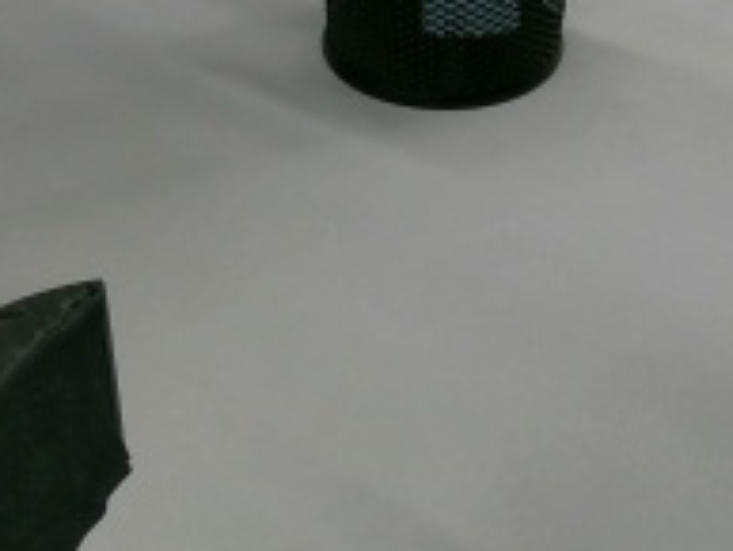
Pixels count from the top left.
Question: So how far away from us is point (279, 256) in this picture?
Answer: 21.7 cm

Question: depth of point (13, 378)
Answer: 7.3 cm

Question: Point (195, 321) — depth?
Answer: 20.3 cm

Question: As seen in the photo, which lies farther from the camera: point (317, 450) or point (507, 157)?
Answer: Point (507, 157)

